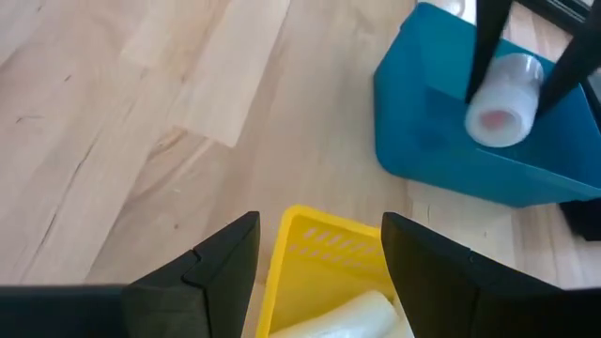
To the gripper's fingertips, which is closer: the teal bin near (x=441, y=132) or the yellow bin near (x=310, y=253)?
The yellow bin
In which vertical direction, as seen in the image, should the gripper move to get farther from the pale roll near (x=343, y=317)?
Up
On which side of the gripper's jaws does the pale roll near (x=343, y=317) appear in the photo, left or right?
Right
